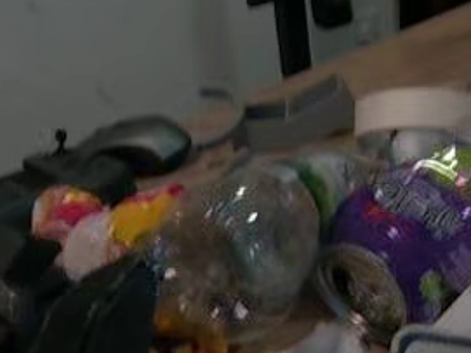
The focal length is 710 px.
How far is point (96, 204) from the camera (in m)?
0.35
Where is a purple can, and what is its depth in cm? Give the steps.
Pixel: (417, 233)
Endpoints: (366, 186), (466, 285)
Size in the image = sqrt((466 - 366)^2 + (285 - 186)^2) = 141 px
Actual size: about 6.1 cm
Distance from the camera = focal length * actual size / size in the image = 710 * 6.1 / 141 = 30.7 cm
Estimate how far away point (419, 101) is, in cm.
39.7
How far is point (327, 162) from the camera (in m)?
0.32
